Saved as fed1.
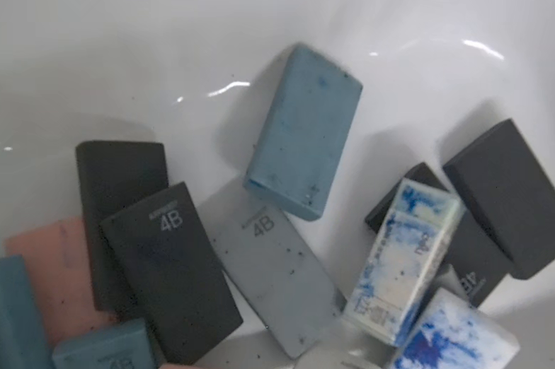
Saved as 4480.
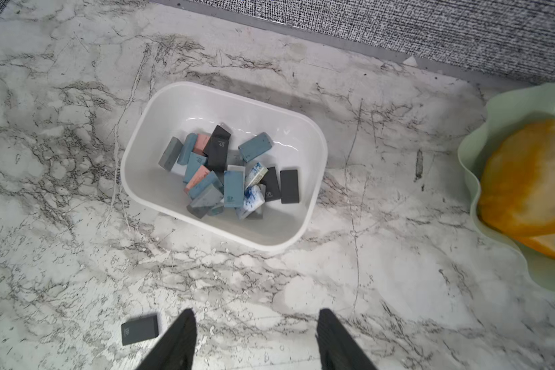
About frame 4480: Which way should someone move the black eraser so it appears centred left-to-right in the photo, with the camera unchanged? right
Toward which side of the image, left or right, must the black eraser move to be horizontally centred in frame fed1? left
